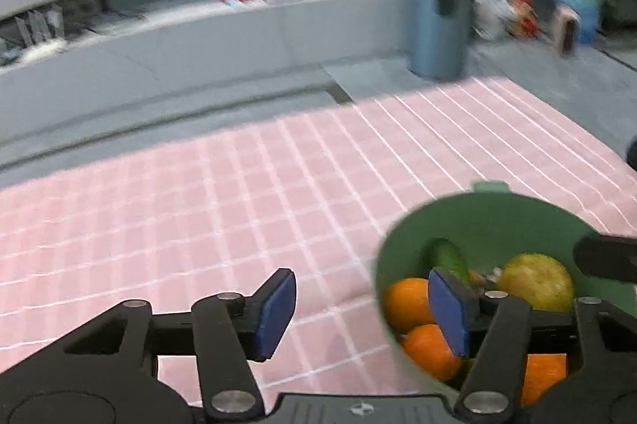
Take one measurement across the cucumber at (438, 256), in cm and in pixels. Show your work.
Real size: about 3.6 cm
Edges: (424, 252), (466, 264)
Apparent size = sqrt((466 - 424)^2 + (264 - 252)^2) = 44 px
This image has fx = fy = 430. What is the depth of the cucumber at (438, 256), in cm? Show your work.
Distance from the camera = focal length * real size / apparent size = 430 * 3.6 / 44 = 35.2 cm
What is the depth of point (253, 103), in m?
1.555
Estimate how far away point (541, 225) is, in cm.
34.2
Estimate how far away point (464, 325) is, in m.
0.105
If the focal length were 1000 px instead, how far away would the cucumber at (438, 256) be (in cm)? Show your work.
Distance from the camera = focal length * real size / apparent size = 1000 * 3.6 / 44 = 81.8 cm
